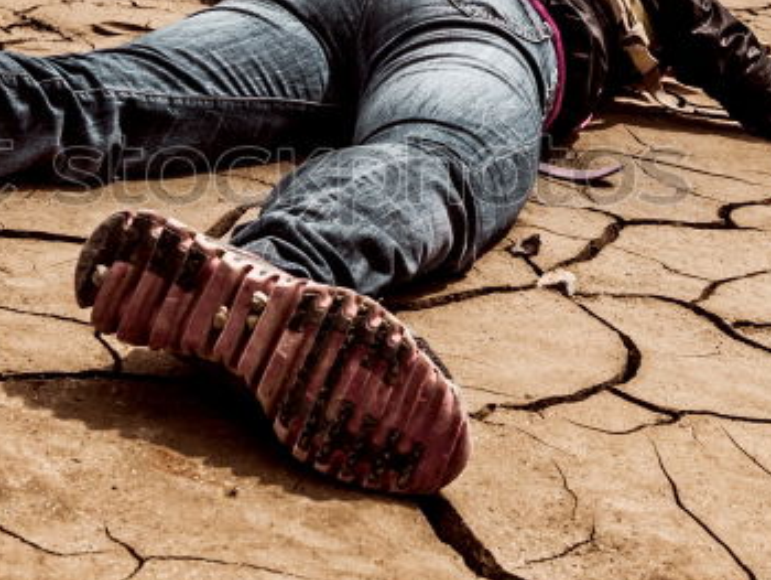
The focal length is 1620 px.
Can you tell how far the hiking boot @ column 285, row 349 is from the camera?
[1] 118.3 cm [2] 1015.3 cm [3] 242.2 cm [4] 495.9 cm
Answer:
[1] 118.3 cm
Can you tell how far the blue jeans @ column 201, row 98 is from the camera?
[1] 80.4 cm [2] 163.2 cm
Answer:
[2] 163.2 cm
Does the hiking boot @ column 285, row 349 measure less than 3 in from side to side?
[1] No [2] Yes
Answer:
[1] No
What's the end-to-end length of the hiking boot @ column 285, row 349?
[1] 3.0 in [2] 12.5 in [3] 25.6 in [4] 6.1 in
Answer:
[2] 12.5 in
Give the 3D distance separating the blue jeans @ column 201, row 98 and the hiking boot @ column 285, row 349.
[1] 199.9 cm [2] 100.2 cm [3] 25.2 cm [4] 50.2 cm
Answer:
[4] 50.2 cm
